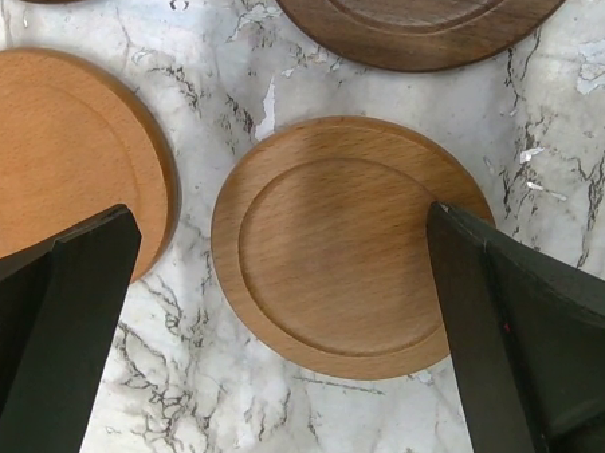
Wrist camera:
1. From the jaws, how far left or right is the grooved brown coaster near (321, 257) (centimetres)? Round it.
Right: 1 centimetre.
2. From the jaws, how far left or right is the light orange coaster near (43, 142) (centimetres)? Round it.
Left: 8 centimetres.
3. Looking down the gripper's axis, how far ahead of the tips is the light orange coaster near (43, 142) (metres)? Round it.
0.03 metres.
